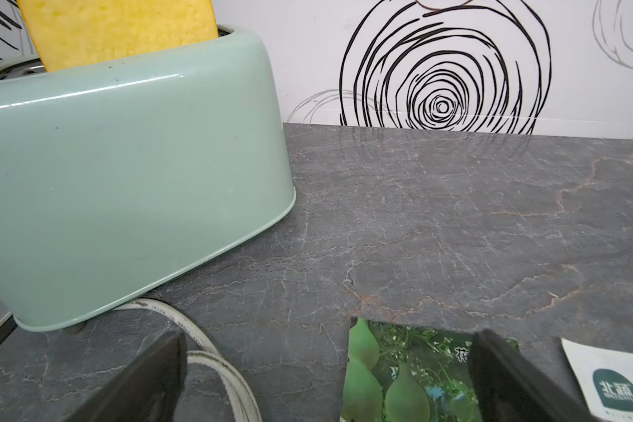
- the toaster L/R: left
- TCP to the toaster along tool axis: 102mm
